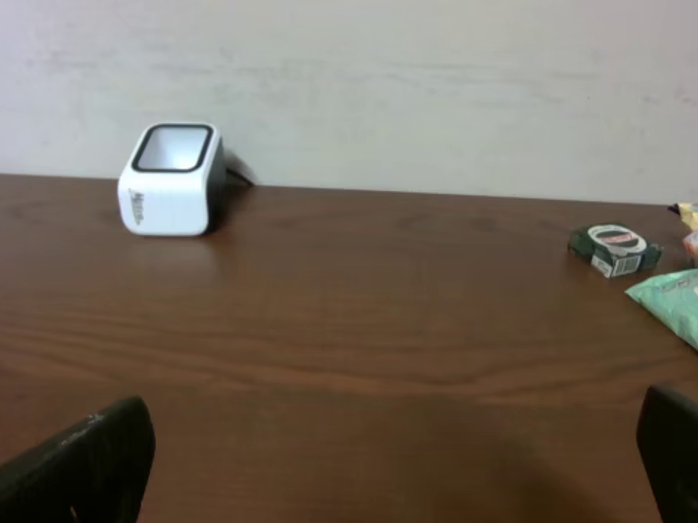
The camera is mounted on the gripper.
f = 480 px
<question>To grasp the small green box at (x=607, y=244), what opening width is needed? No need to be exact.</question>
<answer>approx. 0.07 m</answer>
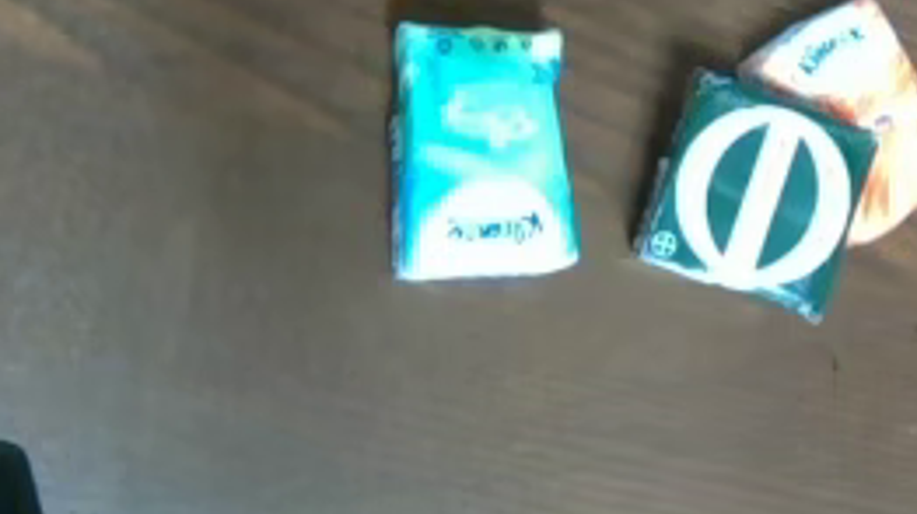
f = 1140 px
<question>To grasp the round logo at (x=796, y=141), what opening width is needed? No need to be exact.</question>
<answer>approx. 0.06 m</answer>
